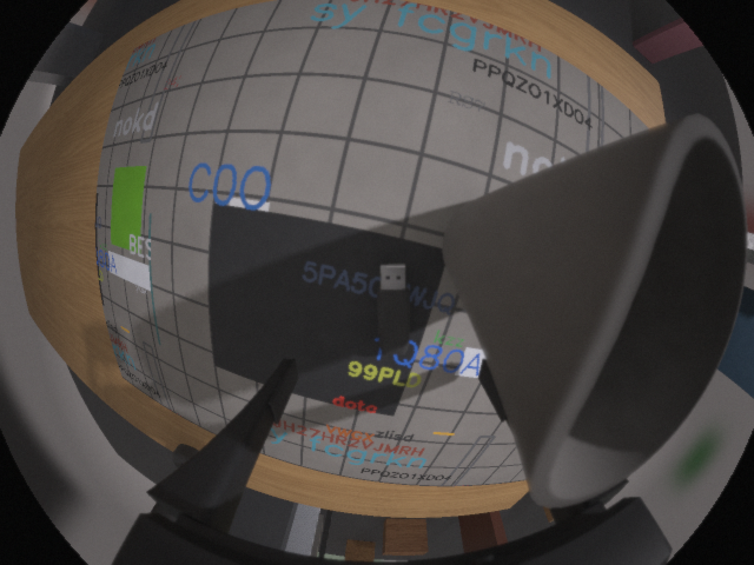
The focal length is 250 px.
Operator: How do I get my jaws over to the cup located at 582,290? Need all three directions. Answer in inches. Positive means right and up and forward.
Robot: 0.5, 3.1, -3.9
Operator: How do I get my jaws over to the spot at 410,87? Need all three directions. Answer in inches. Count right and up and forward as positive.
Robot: 0.4, 6.0, 0.4
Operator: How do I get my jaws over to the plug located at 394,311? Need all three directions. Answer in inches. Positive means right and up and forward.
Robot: 0.0, 1.4, 0.0
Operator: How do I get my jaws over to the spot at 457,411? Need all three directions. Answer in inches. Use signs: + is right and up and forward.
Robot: 1.9, -1.8, 0.4
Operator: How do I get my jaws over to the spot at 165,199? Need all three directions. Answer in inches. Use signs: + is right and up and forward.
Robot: -5.9, 4.2, 0.6
